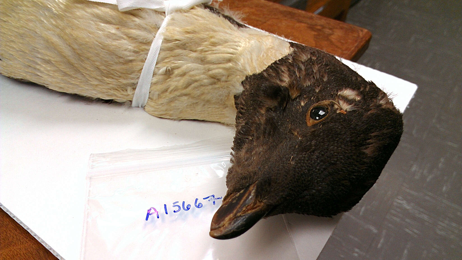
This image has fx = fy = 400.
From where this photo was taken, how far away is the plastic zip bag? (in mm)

316

